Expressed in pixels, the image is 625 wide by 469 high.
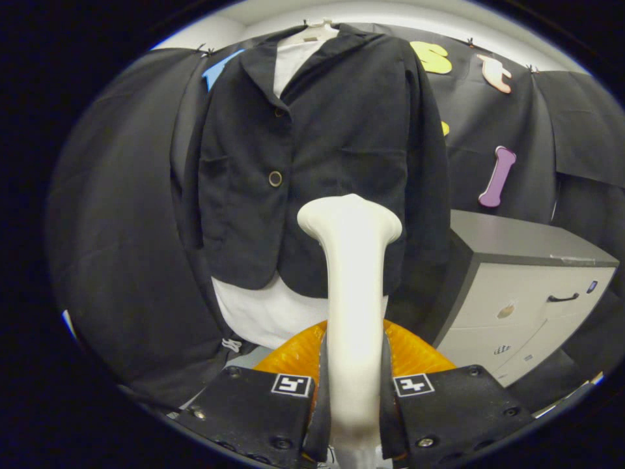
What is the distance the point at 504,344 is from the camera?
0.224m

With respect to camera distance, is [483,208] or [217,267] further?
[483,208]

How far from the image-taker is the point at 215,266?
1.078 ft

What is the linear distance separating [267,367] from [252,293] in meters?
0.254

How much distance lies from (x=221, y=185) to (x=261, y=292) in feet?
0.648

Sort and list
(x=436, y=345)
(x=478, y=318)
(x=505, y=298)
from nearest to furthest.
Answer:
(x=505, y=298), (x=478, y=318), (x=436, y=345)

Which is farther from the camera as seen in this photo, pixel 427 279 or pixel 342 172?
pixel 427 279

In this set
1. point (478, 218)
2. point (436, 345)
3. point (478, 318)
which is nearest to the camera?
point (478, 318)

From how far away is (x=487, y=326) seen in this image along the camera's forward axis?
224 mm

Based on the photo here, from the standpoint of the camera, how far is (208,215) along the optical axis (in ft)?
1.033

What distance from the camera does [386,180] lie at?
0.252m

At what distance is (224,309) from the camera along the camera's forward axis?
35.5 cm

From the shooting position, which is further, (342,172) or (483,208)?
(483,208)

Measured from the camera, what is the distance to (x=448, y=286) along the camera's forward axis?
26.0cm

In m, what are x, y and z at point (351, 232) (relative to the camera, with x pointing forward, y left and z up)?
(0.139, -0.026, 0.002)

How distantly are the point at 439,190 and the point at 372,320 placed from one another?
0.252 m

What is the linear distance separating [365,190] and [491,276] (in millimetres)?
221

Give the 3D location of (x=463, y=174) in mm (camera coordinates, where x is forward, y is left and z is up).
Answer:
(582, -527, 260)

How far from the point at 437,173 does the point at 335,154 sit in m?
0.154

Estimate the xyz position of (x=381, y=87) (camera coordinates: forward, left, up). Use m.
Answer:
(0.219, -0.082, 0.248)

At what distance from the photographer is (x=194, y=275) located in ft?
2.892

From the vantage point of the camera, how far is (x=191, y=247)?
0.382 metres

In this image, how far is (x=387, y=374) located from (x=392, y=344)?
0.099ft
